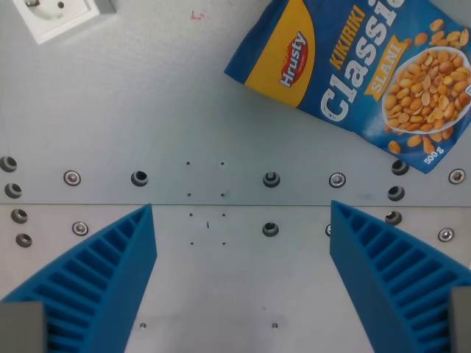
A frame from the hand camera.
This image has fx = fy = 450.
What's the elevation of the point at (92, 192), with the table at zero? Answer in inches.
0.0
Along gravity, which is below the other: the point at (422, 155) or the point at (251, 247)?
point at (251, 247)
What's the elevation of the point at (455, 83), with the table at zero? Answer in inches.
1.0
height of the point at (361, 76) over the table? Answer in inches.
1.3
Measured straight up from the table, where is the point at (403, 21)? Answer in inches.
1.5
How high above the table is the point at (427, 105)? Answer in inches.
1.1
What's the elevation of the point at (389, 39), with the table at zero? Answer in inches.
1.4
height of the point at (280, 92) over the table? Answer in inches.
1.3
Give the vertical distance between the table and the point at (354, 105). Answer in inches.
1.2
